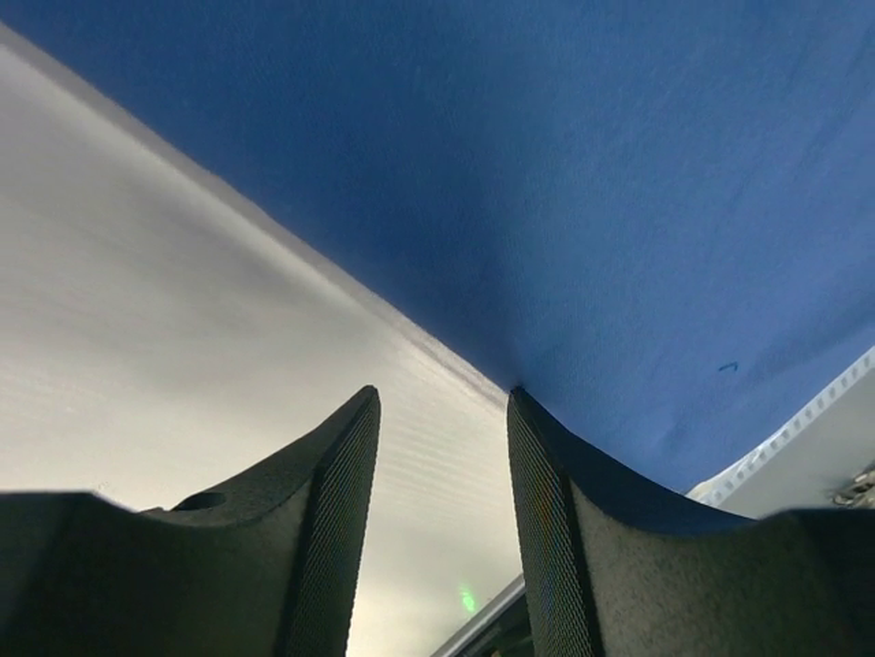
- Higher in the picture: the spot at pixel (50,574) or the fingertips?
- The fingertips.
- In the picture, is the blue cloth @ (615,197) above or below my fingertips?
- Above.
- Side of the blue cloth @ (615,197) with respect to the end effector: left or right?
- Right.
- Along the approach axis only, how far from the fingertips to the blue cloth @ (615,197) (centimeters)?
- 2.9 cm.
